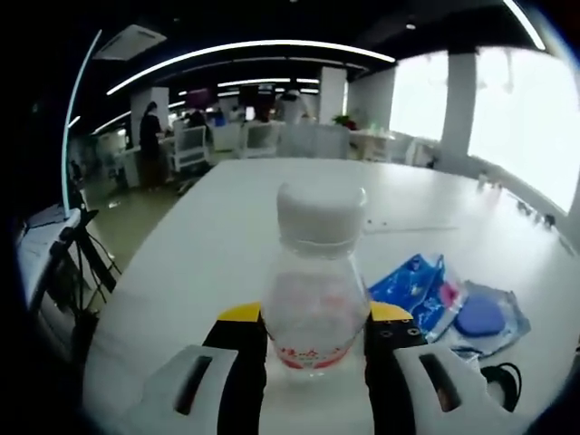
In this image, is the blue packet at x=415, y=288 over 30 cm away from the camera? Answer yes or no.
No.
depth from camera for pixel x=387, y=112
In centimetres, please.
370.1 cm.
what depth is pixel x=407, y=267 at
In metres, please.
0.225 m.
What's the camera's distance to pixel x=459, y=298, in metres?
0.170 m.
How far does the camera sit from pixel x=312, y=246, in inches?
2.7 in.
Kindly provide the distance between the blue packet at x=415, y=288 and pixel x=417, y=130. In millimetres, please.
3788 mm.
